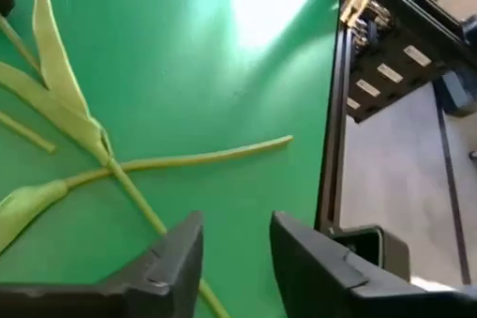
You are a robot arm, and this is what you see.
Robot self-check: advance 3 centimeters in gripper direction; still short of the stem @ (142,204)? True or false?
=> true
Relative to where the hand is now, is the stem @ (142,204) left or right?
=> left
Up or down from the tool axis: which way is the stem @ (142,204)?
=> down
